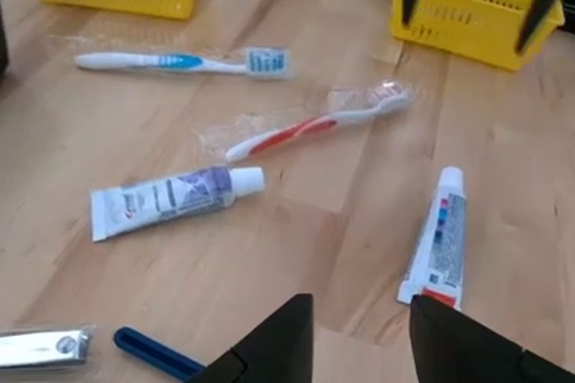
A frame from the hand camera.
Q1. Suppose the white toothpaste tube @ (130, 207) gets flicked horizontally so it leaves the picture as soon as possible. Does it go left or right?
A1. Left

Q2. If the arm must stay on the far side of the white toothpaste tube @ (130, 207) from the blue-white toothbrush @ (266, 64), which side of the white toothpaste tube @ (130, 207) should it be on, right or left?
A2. Left

